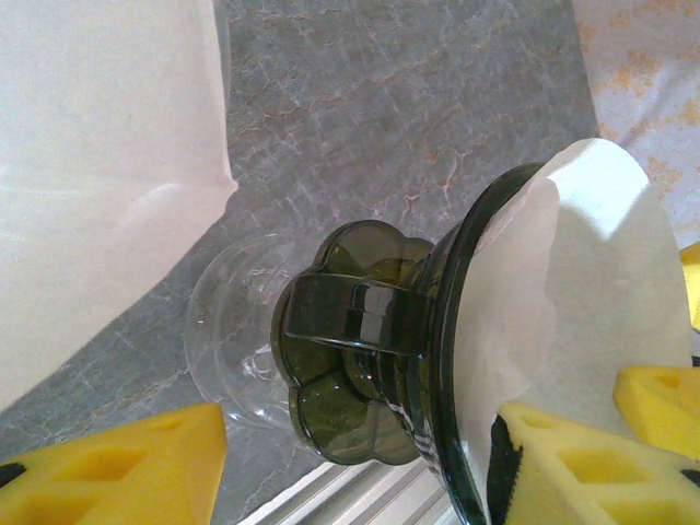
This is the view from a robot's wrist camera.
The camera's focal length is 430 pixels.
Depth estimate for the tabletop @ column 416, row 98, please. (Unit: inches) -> 13.5
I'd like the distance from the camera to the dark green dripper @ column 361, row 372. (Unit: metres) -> 0.157
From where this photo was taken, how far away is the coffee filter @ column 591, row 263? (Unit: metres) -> 0.112
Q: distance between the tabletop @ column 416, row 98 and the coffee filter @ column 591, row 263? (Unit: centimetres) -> 26.6
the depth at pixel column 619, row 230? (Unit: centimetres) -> 11.7
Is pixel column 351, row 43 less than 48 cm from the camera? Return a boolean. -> True
